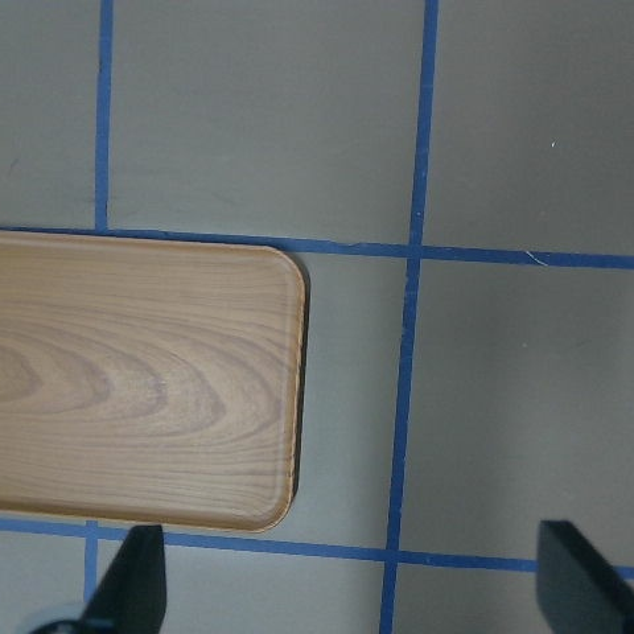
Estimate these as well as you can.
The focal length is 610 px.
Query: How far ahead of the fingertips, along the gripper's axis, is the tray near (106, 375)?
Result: 0.326 m.
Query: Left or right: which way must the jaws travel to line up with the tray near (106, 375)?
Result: Left.
